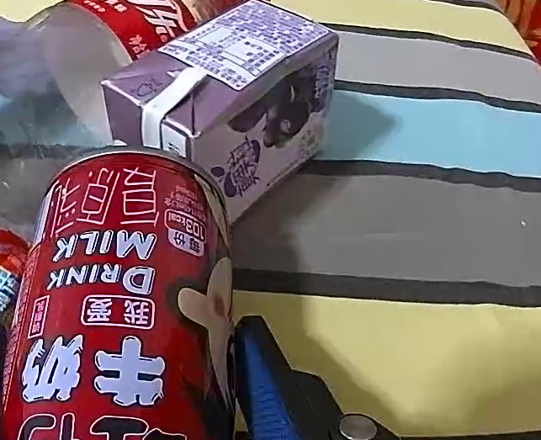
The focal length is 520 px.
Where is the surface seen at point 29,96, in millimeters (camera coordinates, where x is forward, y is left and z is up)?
(133, 68, 36)

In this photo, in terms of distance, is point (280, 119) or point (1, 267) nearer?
point (1, 267)

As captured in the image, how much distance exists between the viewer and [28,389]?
0.081 meters

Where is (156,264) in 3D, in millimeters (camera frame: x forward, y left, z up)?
(100, 22, -9)

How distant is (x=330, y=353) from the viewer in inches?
5.60

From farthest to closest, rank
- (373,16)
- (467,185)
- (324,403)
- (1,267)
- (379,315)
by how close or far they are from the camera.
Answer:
(373,16), (467,185), (379,315), (1,267), (324,403)

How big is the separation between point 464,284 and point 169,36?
12.3 centimetres

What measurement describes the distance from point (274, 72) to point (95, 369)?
0.307 ft

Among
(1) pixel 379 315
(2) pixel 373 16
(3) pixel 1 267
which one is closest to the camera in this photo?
(3) pixel 1 267

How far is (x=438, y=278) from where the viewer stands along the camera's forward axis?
16.1cm

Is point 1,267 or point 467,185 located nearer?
point 1,267

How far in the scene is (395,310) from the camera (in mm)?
153

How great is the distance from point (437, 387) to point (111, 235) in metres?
0.100

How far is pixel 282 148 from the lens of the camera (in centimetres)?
16.4

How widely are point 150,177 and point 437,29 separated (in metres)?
0.219

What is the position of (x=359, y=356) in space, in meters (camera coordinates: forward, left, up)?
(0.143, -0.027, -0.038)

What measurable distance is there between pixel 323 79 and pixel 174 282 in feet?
0.306

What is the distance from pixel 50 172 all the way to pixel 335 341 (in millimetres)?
94

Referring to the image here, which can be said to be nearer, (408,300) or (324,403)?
(324,403)

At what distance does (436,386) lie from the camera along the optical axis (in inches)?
5.43

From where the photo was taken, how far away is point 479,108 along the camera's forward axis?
22.1 cm

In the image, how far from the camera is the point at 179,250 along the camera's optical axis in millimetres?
105

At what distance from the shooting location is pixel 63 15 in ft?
0.483
